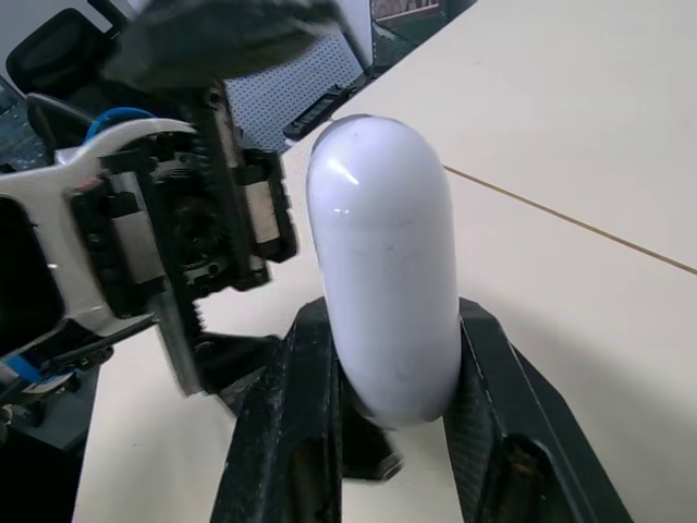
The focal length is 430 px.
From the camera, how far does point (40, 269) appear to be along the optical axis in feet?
0.367

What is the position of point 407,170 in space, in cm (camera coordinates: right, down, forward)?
(0.8, -1.3, 6.1)

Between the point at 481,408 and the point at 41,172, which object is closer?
the point at 481,408

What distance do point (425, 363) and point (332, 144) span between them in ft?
0.118

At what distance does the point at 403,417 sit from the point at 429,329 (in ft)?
0.051

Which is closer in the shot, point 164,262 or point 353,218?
point 353,218

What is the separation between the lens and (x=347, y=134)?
0.206 feet

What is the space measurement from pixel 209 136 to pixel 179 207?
23 mm

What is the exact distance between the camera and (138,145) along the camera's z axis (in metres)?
0.118

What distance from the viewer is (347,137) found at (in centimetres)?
6.2

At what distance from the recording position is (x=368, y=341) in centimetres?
6.5

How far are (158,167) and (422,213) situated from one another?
0.295 feet

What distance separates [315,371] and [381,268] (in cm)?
1.9

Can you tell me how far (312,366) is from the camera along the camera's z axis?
66 millimetres

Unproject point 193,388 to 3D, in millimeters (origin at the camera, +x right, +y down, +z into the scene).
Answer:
(-49, 39, 131)

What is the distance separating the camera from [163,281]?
0.400ft

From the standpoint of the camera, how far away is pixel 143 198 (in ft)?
0.381

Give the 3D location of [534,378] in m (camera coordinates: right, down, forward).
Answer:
(0.028, 0.018, 0.065)

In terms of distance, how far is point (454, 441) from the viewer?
73 millimetres

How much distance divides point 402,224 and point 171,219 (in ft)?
0.276

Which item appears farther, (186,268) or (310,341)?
(186,268)
